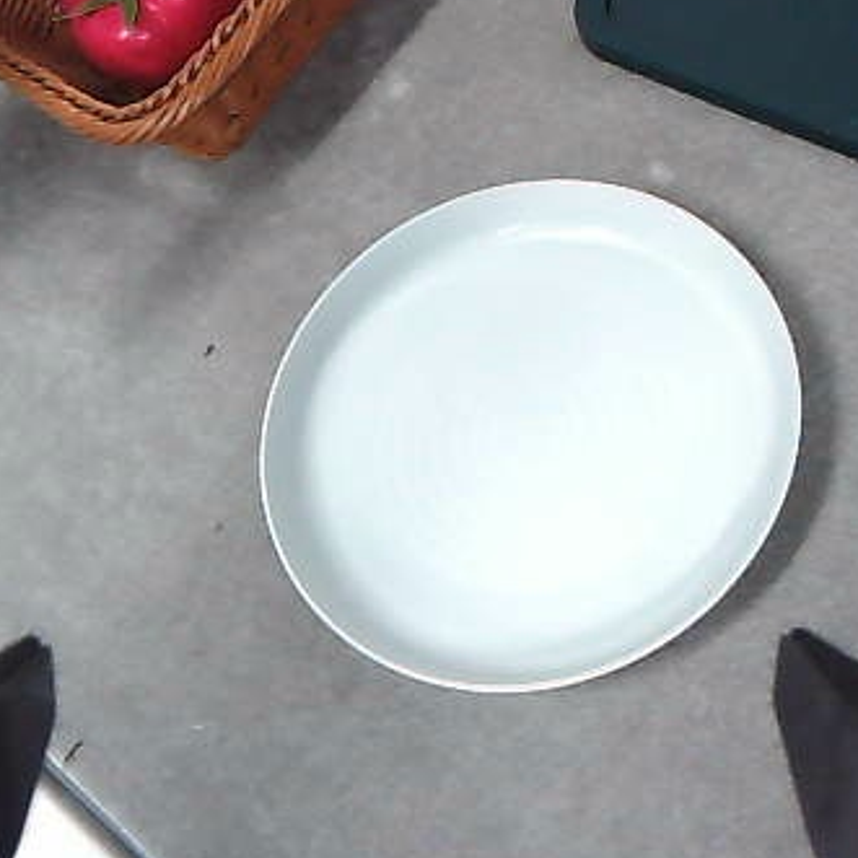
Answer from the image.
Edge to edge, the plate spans 18.4 cm.
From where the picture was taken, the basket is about 45.0 cm away.
